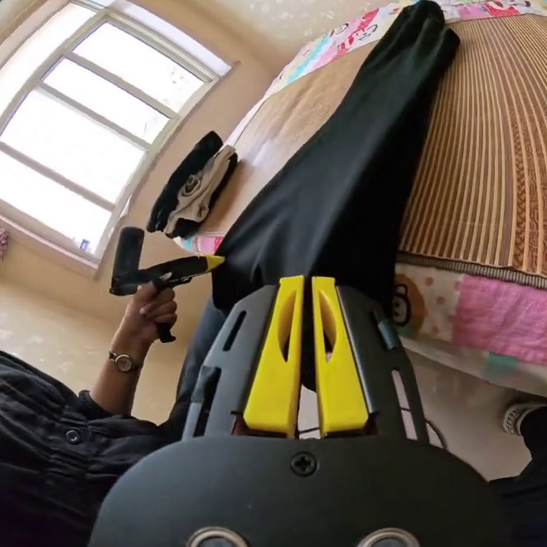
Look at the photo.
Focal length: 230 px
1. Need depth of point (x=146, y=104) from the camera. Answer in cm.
I'd estimate 135.9 cm.
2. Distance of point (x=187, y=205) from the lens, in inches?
About 27.8 in from the camera.
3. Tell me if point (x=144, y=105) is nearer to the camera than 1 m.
No.
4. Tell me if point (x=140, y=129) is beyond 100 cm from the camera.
Yes.
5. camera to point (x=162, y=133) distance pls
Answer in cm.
Maybe 143.4 cm.
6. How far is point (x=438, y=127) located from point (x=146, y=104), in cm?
Just about 197.8 cm.
